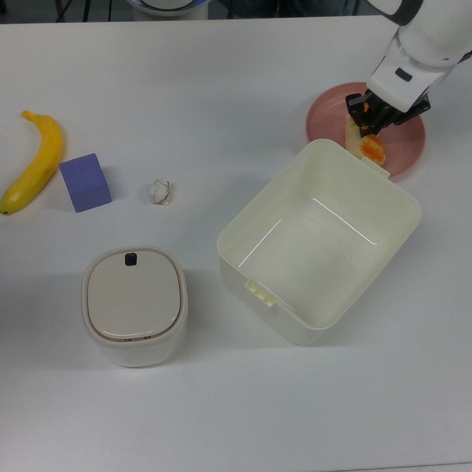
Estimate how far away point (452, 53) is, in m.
0.708
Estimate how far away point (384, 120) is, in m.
0.907
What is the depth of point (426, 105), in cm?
87.4
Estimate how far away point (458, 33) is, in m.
0.668
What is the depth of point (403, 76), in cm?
73.6
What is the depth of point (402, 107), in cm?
74.1
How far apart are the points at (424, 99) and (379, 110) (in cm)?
7.3
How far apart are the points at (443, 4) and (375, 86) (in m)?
0.124
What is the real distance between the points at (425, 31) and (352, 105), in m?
0.183
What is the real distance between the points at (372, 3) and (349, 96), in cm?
17.1
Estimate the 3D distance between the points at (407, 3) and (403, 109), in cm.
12.8
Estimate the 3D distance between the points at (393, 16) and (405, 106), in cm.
10.9
